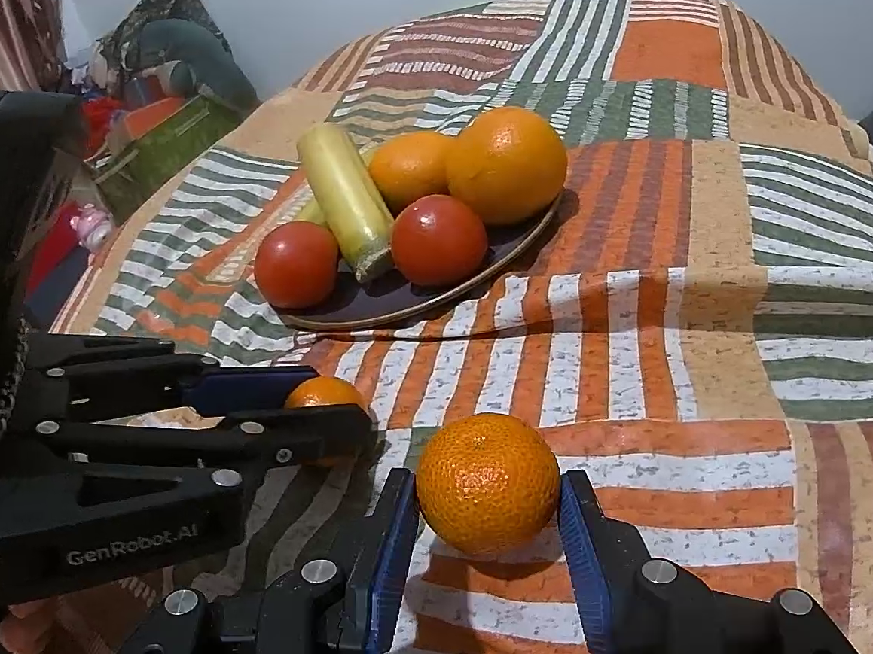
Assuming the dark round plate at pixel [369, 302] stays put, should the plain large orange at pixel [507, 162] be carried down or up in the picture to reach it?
down
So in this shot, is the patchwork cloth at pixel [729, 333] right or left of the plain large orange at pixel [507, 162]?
right
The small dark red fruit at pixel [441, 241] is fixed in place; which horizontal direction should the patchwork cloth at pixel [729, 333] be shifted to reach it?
left
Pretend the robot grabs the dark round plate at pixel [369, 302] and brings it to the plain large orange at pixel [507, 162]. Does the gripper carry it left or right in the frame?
right
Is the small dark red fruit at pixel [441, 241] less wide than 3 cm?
no
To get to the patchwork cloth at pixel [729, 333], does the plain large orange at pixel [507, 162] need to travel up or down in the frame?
down
